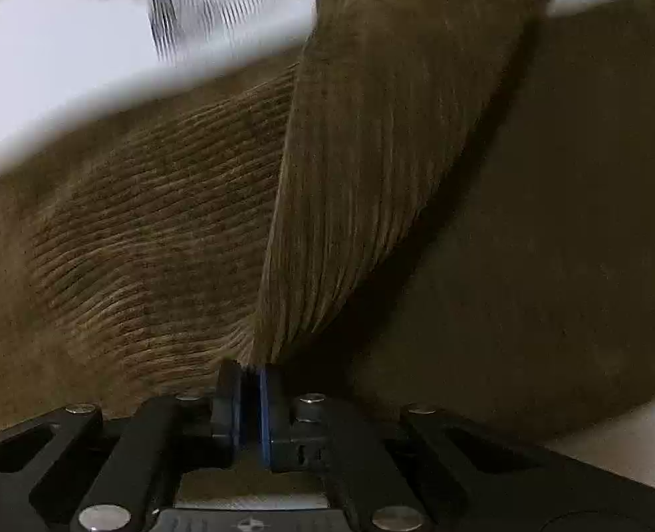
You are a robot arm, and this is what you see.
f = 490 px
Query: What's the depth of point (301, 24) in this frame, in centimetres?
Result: 31.4 cm.
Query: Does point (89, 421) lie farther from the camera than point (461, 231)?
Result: No.
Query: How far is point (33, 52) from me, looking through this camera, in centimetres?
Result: 38.1 cm.
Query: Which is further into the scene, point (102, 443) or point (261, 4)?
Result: Point (261, 4).
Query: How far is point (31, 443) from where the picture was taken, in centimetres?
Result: 7.4 cm.
